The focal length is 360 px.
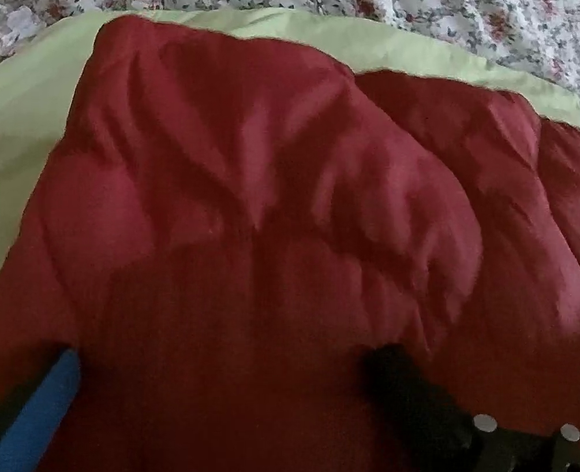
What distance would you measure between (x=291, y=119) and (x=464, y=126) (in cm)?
10.3

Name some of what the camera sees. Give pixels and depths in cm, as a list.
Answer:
- red quilted garment (245, 271): 11.4 cm

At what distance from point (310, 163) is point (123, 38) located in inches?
4.61

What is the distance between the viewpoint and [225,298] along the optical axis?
10.8cm

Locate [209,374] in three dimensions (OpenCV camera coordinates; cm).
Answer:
(-2.2, 4.0, 9.5)

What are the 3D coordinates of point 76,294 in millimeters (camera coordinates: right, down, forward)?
(-71, 20, 102)

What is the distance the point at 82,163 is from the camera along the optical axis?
0.123m

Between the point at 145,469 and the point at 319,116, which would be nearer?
the point at 145,469

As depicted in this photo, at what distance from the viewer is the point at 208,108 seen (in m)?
0.141

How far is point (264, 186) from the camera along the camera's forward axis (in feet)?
0.431

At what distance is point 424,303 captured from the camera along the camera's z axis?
0.382 ft

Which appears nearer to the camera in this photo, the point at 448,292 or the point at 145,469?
the point at 145,469

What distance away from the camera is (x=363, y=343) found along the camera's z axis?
106mm

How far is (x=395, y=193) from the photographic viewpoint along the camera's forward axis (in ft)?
0.463

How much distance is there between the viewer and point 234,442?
85 millimetres

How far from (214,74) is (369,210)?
0.093 metres

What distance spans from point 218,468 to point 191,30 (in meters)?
0.200

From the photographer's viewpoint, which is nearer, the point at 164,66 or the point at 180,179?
the point at 180,179
